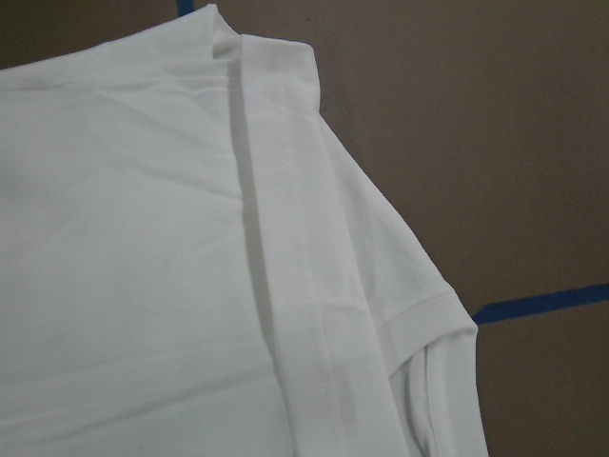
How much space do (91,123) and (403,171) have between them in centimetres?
17.4

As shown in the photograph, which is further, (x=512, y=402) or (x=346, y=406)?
(x=512, y=402)

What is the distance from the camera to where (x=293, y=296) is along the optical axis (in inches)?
8.47

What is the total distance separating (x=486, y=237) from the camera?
0.855 ft

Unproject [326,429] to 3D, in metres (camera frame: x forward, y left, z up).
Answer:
(0.198, -0.010, -0.091)

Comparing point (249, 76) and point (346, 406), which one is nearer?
point (346, 406)

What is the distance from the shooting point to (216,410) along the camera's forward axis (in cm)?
19.3

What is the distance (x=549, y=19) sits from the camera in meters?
0.35

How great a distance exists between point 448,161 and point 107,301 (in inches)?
8.17

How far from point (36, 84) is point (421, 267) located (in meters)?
0.22

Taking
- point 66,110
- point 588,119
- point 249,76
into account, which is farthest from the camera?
point 588,119

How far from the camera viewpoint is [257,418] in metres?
0.20

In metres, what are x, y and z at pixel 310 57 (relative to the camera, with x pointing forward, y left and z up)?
(0.272, -0.003, 0.105)

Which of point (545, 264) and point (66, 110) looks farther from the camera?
point (545, 264)

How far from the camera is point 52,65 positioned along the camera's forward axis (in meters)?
0.23

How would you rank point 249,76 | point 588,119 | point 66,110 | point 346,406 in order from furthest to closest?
point 588,119
point 249,76
point 66,110
point 346,406

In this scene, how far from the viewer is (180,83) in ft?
0.81

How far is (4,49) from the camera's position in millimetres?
237

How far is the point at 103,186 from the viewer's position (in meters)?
0.22

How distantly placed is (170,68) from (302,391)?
186 mm

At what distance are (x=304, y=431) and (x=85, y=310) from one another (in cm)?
11.1

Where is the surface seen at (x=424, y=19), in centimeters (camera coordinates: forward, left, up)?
(31.4, -8.5, 14.8)

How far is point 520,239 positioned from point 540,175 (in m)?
0.05
